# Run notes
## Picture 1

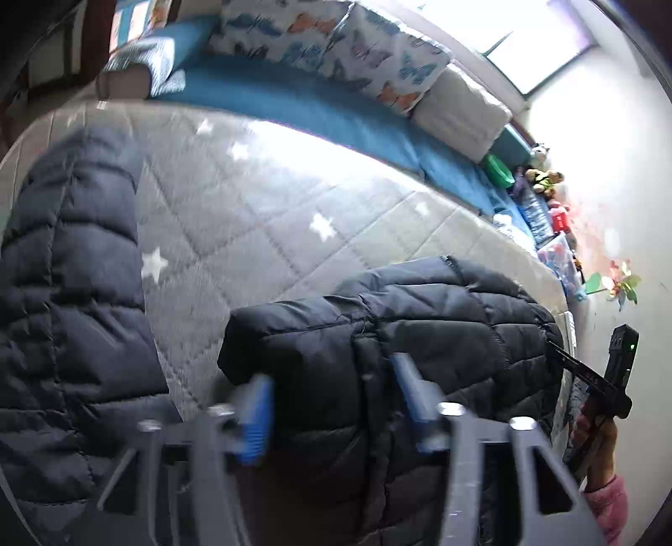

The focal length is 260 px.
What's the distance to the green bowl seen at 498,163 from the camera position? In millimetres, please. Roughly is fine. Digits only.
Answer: 1329
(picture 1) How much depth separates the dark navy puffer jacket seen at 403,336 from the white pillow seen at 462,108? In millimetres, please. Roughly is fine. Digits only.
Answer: 891
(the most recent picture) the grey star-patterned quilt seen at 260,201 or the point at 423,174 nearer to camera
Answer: grey star-patterned quilt seen at 260,201
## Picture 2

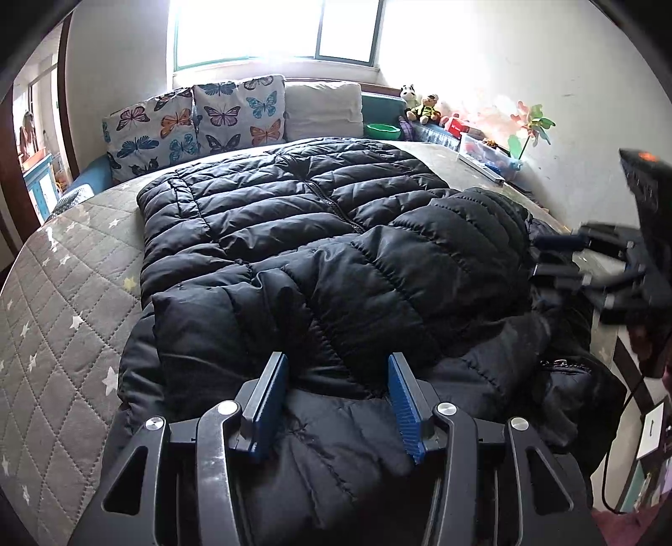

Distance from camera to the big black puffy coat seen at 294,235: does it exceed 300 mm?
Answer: nope
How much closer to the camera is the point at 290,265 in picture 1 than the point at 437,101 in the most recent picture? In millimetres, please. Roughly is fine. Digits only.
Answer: 1386
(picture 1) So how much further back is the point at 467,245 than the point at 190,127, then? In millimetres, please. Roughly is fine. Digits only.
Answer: 128
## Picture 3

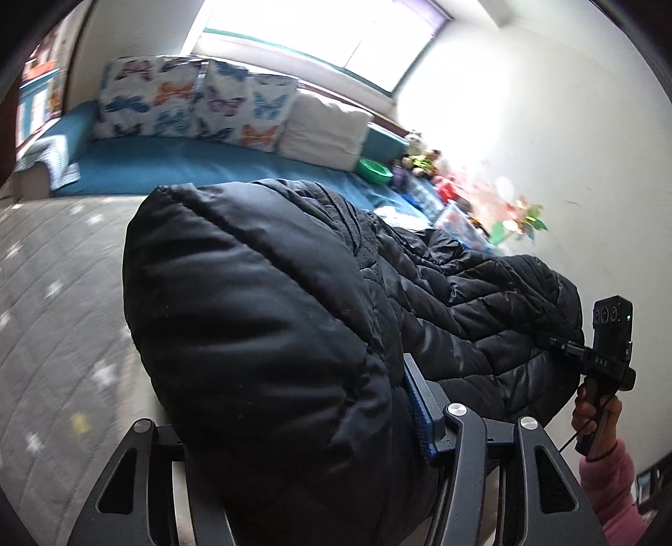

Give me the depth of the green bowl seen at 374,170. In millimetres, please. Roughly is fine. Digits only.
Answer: 1648
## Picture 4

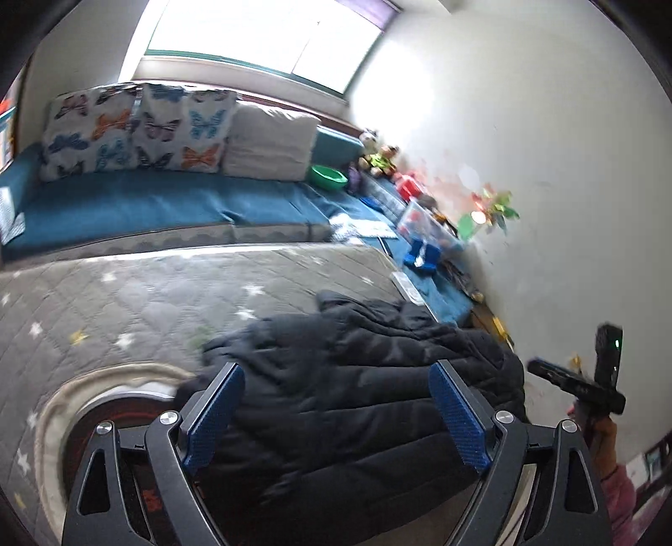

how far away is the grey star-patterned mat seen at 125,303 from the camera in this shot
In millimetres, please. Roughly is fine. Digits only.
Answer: 283
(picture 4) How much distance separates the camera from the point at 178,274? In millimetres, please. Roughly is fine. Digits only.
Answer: 371
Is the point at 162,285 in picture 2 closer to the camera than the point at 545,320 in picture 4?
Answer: yep
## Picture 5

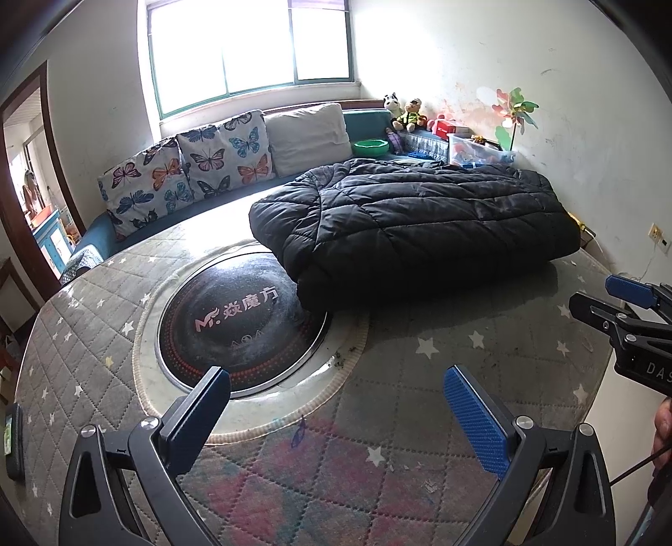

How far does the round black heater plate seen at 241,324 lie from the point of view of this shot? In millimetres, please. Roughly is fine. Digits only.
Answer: 268
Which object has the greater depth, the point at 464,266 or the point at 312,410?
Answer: point at 464,266
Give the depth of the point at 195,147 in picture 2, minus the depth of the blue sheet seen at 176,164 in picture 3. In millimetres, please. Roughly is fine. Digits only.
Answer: 276
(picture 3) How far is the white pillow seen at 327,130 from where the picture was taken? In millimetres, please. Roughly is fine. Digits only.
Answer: 1398
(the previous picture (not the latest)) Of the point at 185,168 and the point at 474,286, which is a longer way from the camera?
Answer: point at 474,286
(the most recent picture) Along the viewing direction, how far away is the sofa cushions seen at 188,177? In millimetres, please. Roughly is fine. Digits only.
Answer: 1304
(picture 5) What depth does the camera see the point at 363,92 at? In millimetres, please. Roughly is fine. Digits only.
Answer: 2099
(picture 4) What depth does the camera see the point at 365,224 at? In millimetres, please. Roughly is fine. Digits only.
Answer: 1563
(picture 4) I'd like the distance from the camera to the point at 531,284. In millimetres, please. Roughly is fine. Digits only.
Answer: 1119
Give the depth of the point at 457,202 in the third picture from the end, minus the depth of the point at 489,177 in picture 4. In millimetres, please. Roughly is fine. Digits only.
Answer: 364
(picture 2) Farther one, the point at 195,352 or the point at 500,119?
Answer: point at 500,119
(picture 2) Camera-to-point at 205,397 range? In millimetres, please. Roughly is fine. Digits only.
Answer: 98
